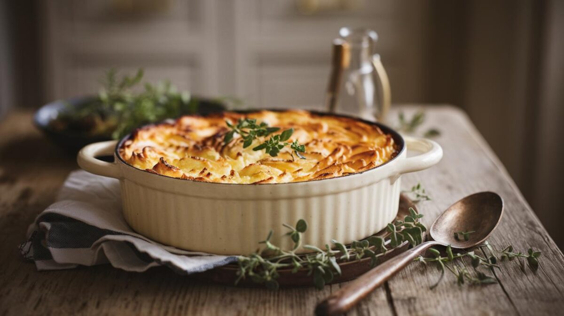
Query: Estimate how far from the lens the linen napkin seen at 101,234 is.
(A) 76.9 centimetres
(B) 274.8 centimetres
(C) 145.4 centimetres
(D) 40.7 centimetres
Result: (A)
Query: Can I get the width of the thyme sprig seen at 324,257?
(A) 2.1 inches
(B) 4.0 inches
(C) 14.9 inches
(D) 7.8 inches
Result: (A)
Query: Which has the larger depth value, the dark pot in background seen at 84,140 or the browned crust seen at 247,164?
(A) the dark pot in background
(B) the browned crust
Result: (A)
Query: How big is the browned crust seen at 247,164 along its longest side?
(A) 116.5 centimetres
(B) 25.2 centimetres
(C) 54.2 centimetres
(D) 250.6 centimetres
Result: (B)
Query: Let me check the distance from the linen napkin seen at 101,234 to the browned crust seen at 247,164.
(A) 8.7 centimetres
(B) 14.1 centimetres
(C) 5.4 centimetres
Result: (B)
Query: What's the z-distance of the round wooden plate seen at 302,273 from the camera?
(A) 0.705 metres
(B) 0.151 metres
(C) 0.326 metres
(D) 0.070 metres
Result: (A)
